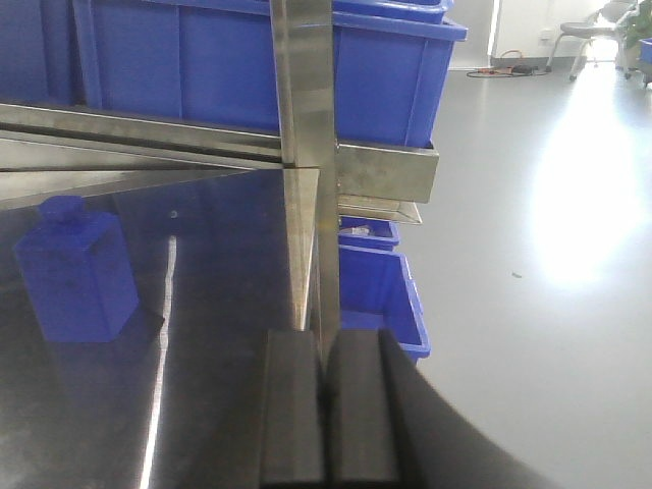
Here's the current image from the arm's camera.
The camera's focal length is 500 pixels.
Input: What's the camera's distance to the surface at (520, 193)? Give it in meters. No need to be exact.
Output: 2.1
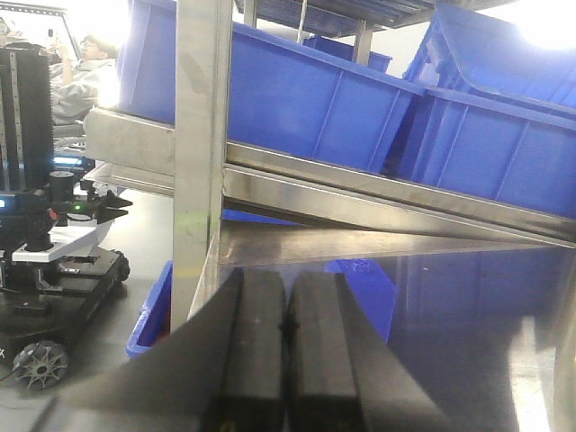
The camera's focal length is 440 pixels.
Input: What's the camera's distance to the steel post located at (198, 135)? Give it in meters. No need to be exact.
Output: 0.6
